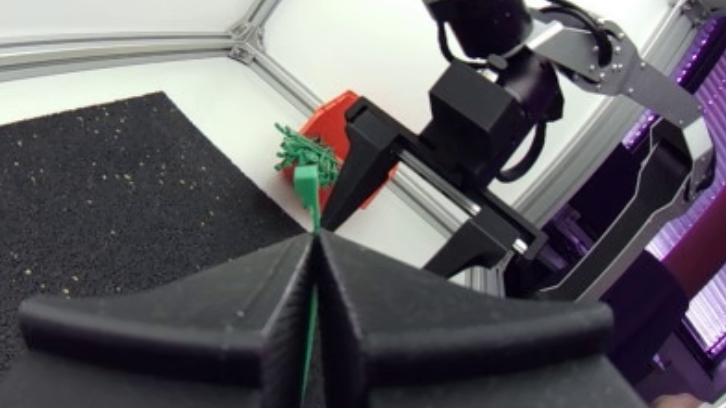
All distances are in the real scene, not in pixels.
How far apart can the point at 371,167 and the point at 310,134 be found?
0.38 meters

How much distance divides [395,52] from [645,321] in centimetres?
106.2

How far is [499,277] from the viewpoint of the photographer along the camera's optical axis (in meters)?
0.83

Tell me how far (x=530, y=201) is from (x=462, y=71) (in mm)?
697

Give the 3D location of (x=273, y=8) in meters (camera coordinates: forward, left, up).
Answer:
(0.836, 0.194, 0.428)

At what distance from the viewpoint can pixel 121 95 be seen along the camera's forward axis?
0.49 metres

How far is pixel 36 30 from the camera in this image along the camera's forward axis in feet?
1.23

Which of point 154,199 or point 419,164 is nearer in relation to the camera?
point 419,164

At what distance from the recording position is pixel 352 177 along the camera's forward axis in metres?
0.27

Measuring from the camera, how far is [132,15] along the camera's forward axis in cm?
53.1

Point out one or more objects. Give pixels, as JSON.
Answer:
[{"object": "tie", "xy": [308, 325]}]

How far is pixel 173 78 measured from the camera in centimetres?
61.7

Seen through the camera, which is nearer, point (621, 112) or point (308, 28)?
point (621, 112)

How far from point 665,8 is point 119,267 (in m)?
1.03

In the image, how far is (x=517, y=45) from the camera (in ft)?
0.80

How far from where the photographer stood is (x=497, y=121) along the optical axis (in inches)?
8.12

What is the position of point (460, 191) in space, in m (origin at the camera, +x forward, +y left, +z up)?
(0.257, -0.061, 0.006)

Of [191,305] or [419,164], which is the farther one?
[419,164]
